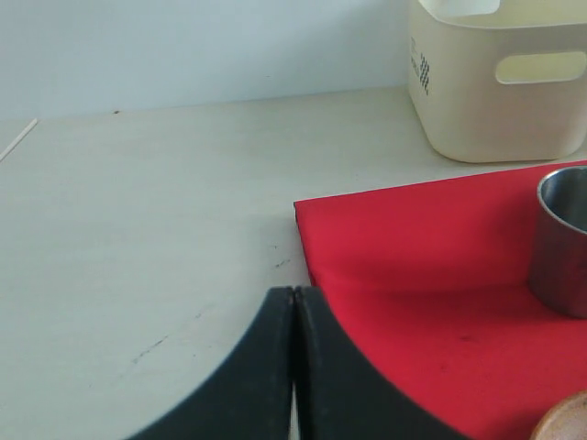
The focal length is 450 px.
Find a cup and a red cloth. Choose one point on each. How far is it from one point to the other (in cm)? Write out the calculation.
Cup: pixel (557, 280), depth ≈ 29.8 cm
Red cloth: pixel (418, 266), depth ≈ 34.9 cm
Difference in the image plane ≈ 7.5 cm
Depth difference = 34.9 - 29.8 = 5.1 cm
Total distance = √(difference in the image plane² + depth difference²) = √(7.5² + 5.1²) = 9.1 cm
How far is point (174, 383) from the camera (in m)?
0.300
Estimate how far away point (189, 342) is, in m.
0.326
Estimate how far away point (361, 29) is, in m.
0.619
